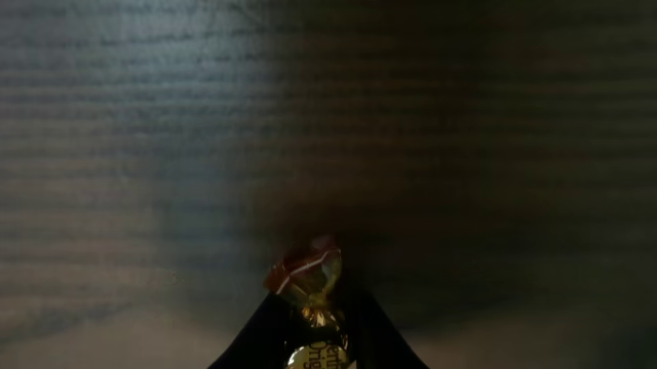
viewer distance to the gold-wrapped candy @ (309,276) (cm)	7.4
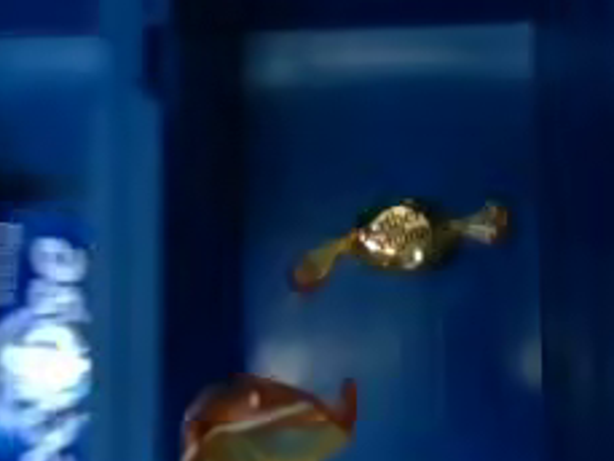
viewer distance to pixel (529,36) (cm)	27.6
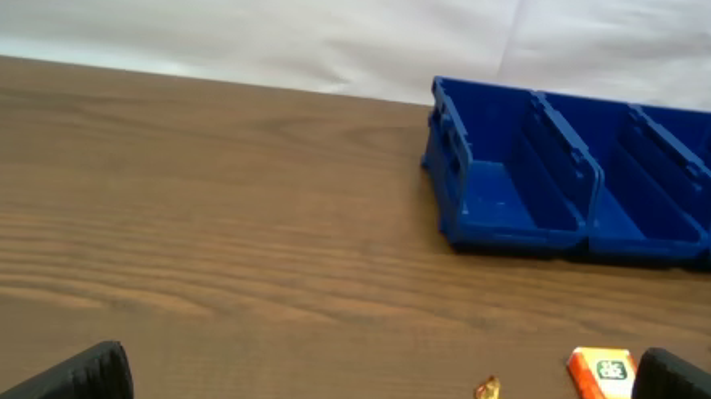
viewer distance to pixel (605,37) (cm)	57.2
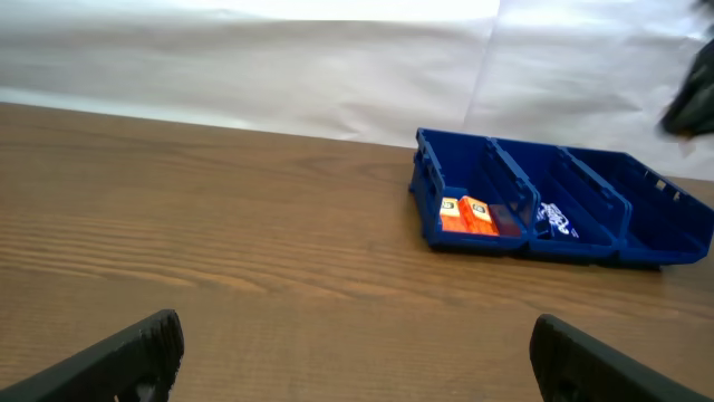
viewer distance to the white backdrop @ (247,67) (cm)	55.0
